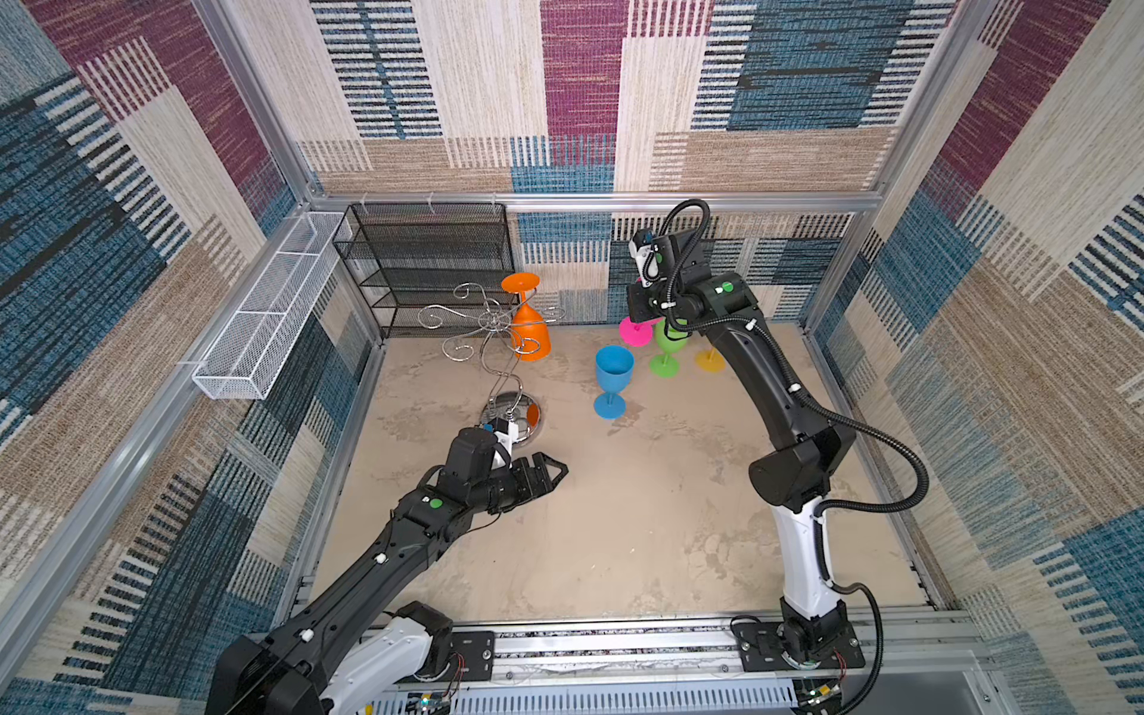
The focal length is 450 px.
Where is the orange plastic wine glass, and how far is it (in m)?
(531, 337), 0.936 m
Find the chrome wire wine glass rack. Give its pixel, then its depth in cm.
(496, 325), 79.7 cm
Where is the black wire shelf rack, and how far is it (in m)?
(420, 269), 1.122 m
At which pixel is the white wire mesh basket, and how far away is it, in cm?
(249, 357), 71.8 cm
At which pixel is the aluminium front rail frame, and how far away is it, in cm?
(547, 668), 73.5 cm
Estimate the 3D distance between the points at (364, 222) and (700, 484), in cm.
90.9
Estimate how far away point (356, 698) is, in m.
0.510
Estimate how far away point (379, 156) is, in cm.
90.1
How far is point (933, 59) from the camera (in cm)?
80.4
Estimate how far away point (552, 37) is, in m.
0.750
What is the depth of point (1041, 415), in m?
0.653
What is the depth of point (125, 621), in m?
0.560
